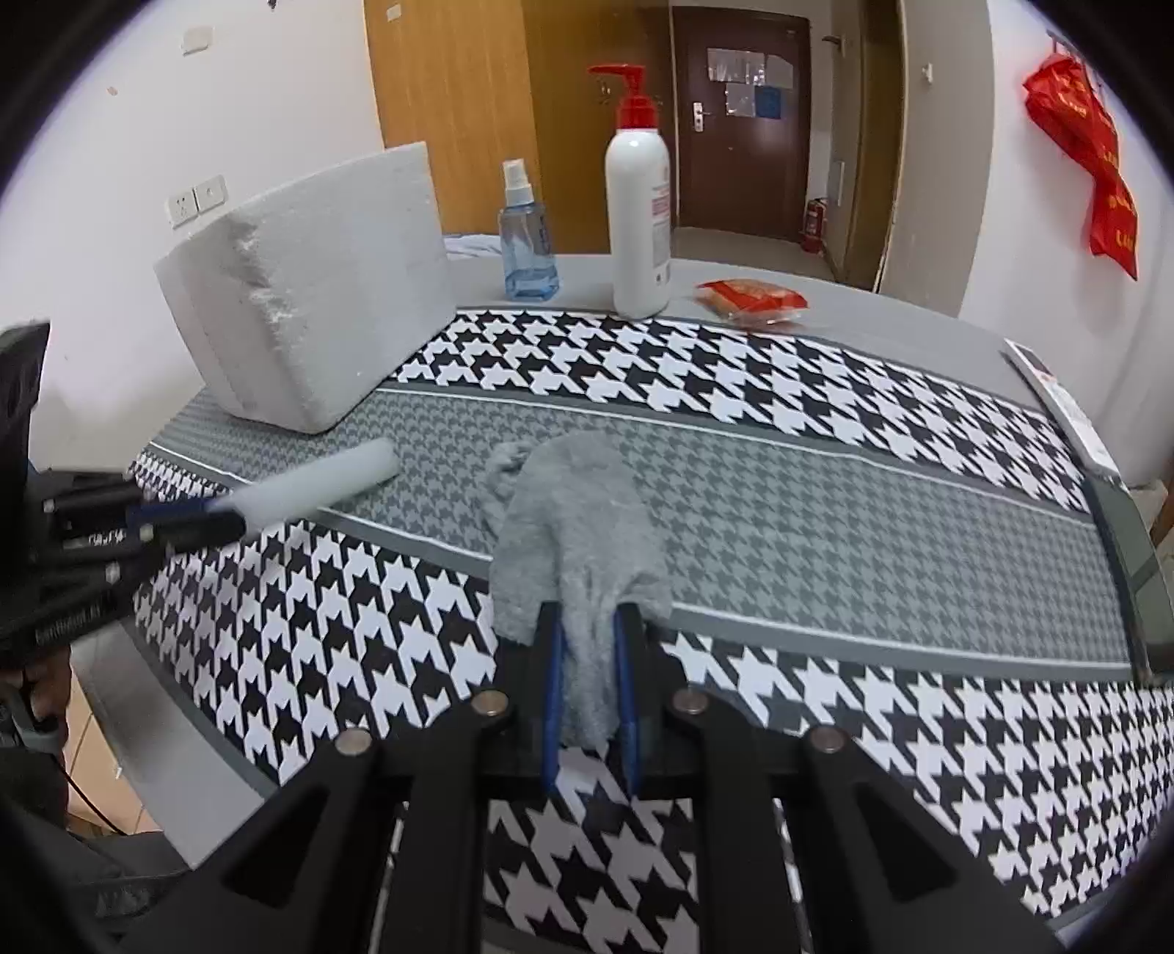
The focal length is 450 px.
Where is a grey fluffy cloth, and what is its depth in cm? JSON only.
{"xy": [569, 514], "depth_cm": 14.3}
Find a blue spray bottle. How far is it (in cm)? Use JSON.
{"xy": [525, 243], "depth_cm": 32.9}
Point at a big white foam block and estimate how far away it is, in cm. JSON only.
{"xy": [309, 294], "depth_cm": 20.8}
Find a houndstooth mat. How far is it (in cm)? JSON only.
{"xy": [881, 705], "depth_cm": 12.3}
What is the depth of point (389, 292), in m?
0.27
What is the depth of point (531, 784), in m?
0.07
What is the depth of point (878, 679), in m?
0.13
